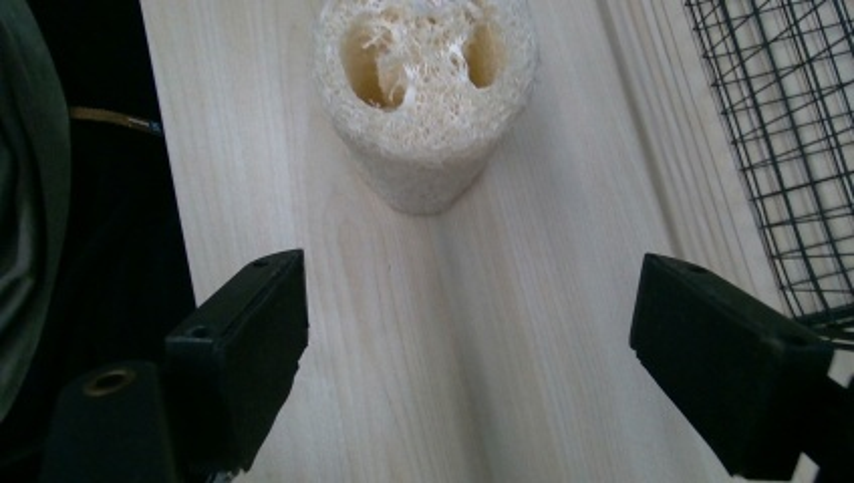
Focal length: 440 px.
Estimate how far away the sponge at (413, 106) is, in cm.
11.8
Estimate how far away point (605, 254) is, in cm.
18.8
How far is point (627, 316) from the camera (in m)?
0.185
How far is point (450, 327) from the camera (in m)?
0.186
